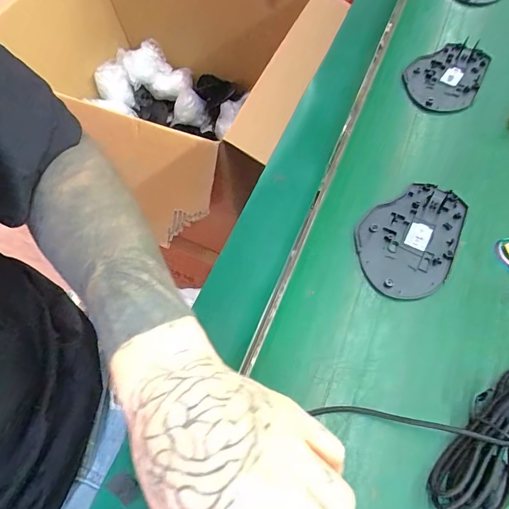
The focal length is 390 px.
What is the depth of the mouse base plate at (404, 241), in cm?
31.0
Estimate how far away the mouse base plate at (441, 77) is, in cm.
40.4
